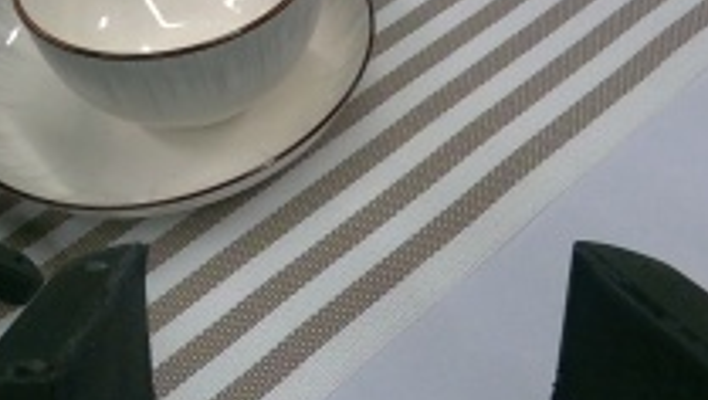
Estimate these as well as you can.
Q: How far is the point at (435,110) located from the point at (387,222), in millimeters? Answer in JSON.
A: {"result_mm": 60}
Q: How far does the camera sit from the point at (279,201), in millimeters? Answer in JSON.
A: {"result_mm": 286}
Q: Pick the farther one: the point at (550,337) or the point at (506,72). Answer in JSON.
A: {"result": "point at (506,72)"}
